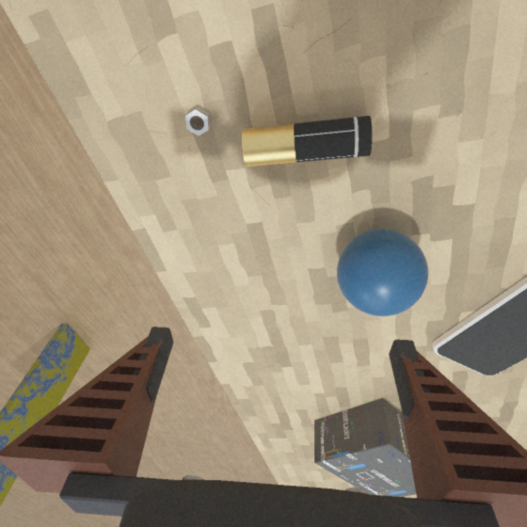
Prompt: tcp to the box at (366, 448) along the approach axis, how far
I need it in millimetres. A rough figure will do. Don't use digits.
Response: eighty millimetres

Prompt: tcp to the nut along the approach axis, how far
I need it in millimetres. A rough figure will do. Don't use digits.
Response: one hundred twenty-seven millimetres

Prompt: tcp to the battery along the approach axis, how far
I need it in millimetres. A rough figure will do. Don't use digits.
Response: one hundred nine millimetres

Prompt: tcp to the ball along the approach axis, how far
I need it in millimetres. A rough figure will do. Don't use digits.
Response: seventy-eight millimetres

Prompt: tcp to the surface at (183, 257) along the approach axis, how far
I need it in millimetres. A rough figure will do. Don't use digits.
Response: one hundred thirty-two millimetres

